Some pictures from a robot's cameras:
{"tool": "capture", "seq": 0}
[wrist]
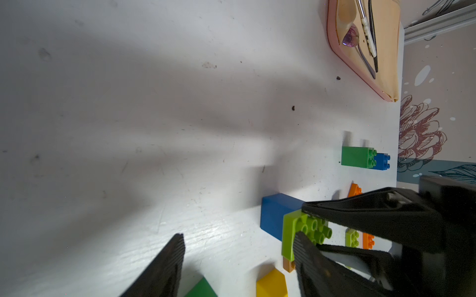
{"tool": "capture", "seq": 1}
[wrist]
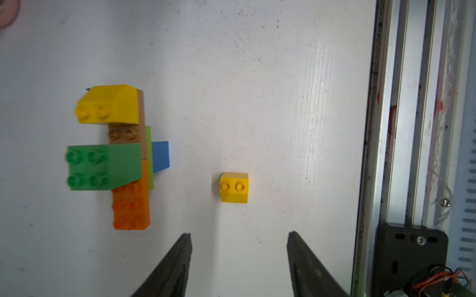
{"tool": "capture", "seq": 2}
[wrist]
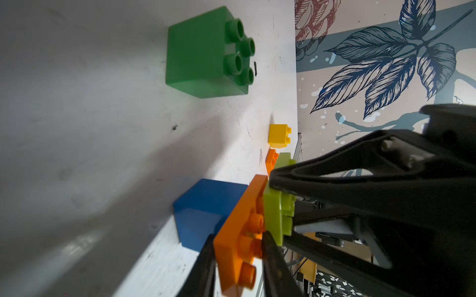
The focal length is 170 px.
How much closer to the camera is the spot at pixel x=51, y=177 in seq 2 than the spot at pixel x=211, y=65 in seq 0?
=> 7.9 centimeters
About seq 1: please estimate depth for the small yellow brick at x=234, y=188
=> 18.3 centimeters
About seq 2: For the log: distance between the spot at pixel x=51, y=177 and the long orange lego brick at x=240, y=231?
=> 7.2 centimeters
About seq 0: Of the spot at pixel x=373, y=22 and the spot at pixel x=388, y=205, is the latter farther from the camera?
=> no
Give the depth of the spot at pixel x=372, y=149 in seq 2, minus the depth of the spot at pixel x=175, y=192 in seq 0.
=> -2.6 centimeters
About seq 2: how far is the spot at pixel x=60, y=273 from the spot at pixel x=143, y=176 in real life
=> 4.2 centimeters
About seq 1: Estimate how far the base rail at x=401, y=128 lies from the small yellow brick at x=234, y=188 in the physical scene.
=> 20.6 centimeters
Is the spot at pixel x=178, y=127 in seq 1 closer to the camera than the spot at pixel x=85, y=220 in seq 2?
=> no
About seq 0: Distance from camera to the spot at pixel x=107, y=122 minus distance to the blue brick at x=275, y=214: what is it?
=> -6.7 centimeters
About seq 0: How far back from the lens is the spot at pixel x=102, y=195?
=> 9.7 centimeters
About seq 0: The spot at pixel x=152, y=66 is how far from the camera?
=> 11.0 centimeters
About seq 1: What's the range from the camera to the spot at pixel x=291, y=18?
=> 20.1 centimeters
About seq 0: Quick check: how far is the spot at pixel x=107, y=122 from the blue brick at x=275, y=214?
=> 15.1 centimeters
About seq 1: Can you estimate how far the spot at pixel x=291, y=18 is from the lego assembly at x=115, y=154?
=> 23.0 centimeters
